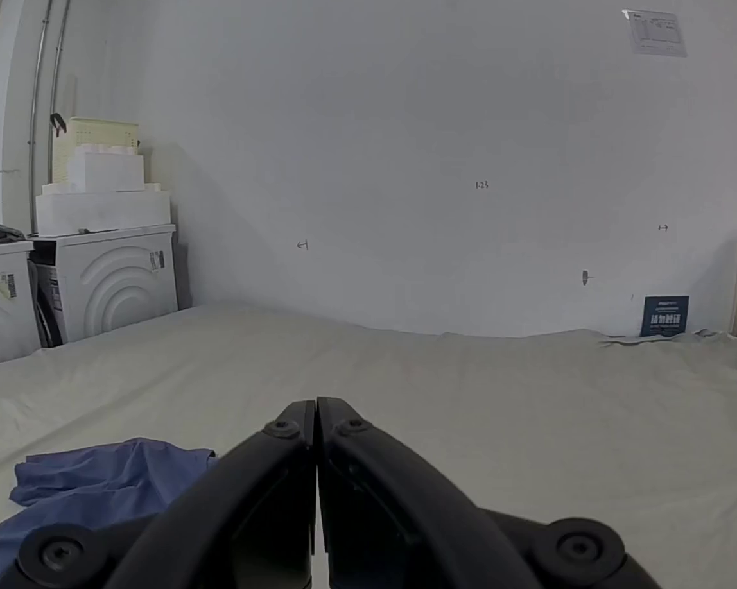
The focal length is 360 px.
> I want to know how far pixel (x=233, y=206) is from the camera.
Depth: 1.40m.
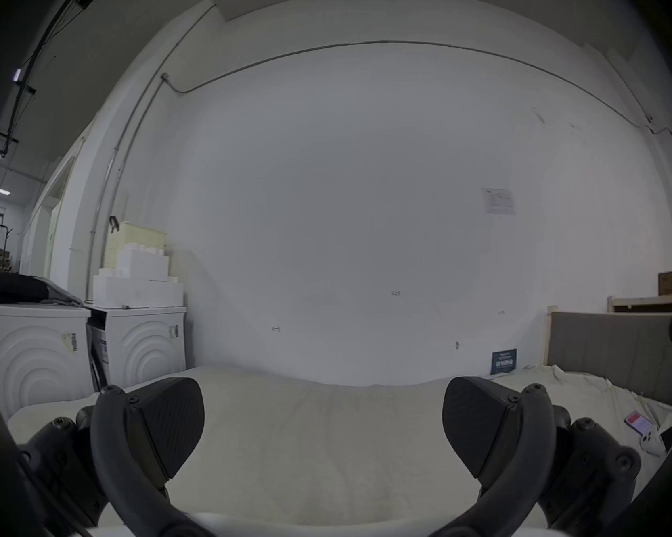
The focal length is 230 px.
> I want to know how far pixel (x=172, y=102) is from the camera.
Depth: 1.63m.
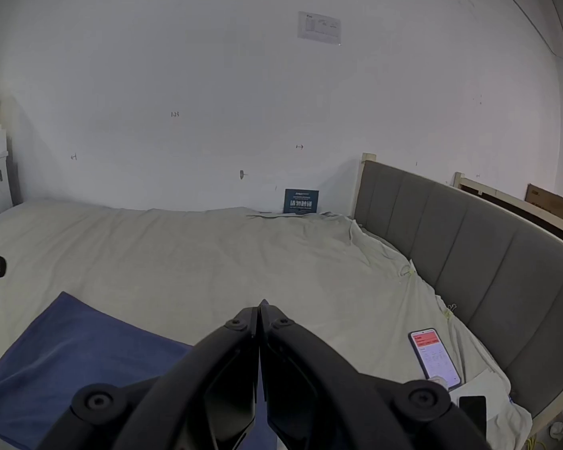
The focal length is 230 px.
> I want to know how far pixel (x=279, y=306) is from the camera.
Depth: 0.50m.
